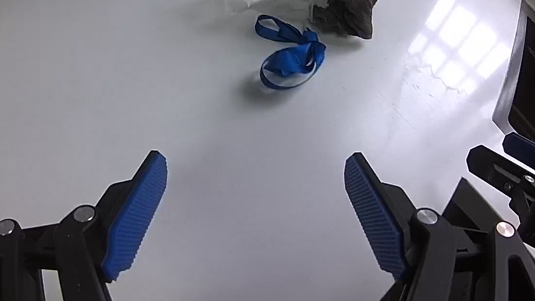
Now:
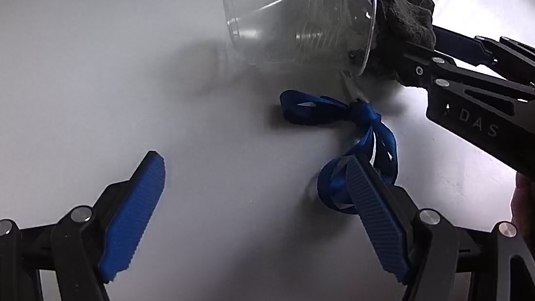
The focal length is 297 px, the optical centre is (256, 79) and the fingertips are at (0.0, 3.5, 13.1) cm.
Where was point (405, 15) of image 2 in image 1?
out of view
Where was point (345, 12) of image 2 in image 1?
out of view
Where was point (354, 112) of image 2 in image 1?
[304, 37]
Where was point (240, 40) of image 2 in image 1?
out of view
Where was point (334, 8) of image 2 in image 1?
out of view
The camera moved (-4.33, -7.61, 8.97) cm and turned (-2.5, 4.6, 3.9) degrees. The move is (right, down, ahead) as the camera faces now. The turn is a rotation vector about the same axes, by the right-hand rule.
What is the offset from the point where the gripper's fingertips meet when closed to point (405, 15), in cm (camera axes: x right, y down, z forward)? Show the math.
Same point in image 1: out of view, so can't triangulate
Depth: about 16.3 cm
Right of the camera: about 9.2 cm
Down from the camera: about -3.9 cm
Offset = (right, down, depth) - fingertips = (9.2, -3.9, 16.3) - (0.0, 3.5, 13.1) = (9.2, -7.4, 3.2) cm
Between the fingers? no
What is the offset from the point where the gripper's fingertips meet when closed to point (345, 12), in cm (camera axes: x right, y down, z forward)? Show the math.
Same point in image 1: out of view, so can't triangulate
Depth: about 15.9 cm
Right of the camera: about 5.0 cm
Down from the camera: about -3.8 cm
Offset = (right, down, depth) - fingertips = (5.0, -3.8, 15.9) - (0.0, 3.5, 13.1) = (5.0, -7.3, 2.8) cm
Between the fingers? no
